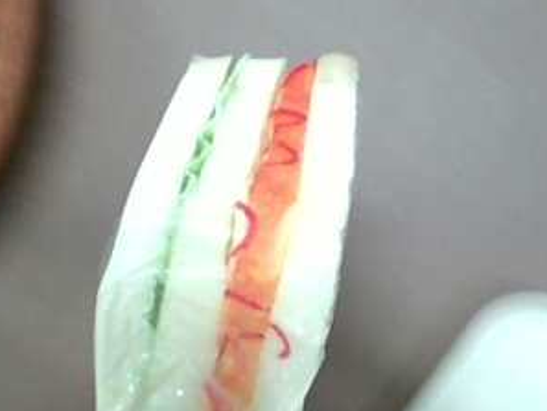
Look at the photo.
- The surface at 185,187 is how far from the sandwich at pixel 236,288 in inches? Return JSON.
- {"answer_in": 1.1}
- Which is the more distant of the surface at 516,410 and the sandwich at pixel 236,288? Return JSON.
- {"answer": "surface at 516,410"}
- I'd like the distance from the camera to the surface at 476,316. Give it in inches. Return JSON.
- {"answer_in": 13.8}
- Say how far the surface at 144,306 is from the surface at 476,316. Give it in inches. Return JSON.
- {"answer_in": 9.8}
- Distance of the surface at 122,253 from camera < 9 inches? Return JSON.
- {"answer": true}
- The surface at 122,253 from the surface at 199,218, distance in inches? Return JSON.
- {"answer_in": 0.7}
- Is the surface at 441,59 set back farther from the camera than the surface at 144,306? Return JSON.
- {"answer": true}
